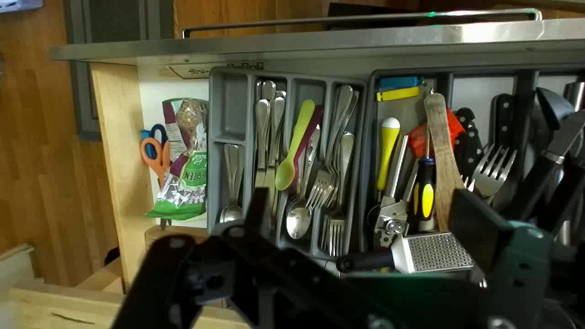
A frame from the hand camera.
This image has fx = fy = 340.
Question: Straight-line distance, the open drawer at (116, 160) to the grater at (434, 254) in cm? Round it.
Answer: 55

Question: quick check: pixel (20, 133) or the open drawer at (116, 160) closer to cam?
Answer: open drawer at (116, 160)

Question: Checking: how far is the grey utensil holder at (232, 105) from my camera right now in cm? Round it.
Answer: 58

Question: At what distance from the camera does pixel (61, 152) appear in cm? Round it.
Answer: 174

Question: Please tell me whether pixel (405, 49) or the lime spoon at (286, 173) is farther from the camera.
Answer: lime spoon at (286, 173)

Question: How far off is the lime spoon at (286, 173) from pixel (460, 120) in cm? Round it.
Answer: 28

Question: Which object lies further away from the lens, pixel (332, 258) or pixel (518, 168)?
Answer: pixel (332, 258)

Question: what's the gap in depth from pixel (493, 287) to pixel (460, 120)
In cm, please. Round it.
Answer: 39

